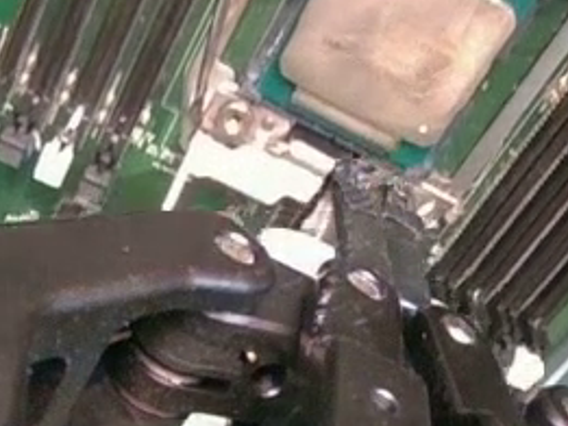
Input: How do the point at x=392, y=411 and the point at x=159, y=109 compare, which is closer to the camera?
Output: the point at x=392, y=411
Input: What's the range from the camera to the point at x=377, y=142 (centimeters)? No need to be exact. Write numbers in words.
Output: twenty-one centimetres
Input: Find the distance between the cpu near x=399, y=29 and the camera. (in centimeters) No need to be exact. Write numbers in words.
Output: nineteen centimetres
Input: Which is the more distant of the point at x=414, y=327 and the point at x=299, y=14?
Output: the point at x=299, y=14
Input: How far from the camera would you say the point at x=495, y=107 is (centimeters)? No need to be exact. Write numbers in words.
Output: twenty-one centimetres
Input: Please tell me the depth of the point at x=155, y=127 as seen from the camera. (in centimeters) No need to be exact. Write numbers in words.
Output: twenty-two centimetres
